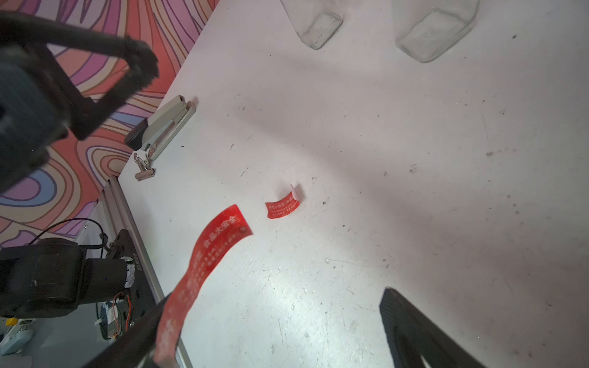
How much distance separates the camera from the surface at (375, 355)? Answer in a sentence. The camera is 16.8 cm from the surface at (375, 355).
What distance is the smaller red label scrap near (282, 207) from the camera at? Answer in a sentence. The depth is 24.9 cm.
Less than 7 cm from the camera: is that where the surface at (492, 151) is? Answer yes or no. No
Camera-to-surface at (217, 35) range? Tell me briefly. Roughly 47.7 cm from the viewpoint.
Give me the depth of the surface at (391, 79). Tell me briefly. Depth: 22.9 cm.
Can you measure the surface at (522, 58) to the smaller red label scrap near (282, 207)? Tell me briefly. Roughly 25.0 cm in a straight line.
